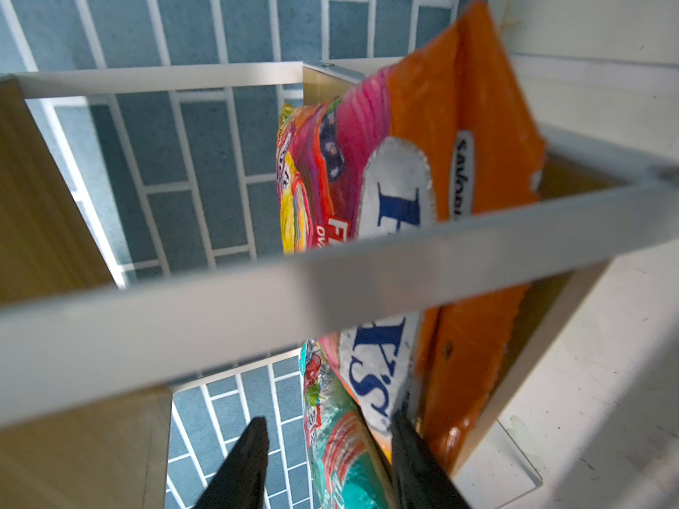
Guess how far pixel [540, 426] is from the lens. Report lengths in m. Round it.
Roughly 0.26m from the viewpoint.
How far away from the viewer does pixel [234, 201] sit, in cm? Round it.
Roughly 26cm from the viewpoint.
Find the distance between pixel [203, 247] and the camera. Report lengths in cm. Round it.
The depth is 27cm.
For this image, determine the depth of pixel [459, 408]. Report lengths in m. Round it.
Somewhere near 0.08m.
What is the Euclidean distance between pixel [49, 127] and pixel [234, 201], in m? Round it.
Looks like 0.13m.
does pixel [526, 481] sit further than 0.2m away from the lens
yes
